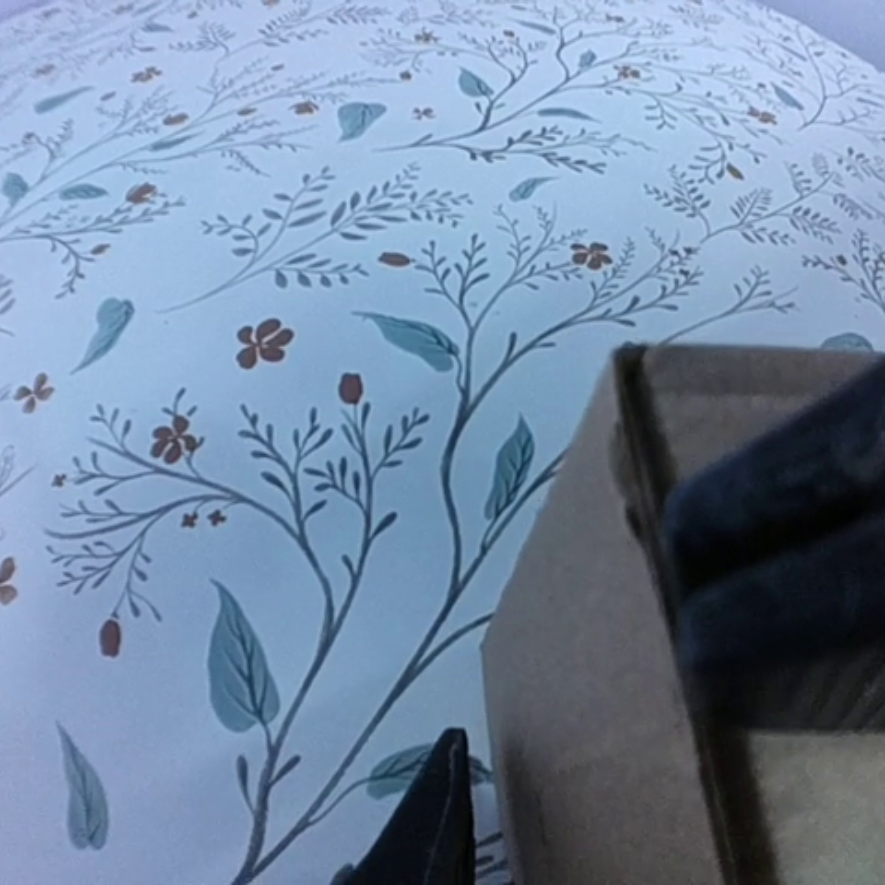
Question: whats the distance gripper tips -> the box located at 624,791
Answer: 49 mm

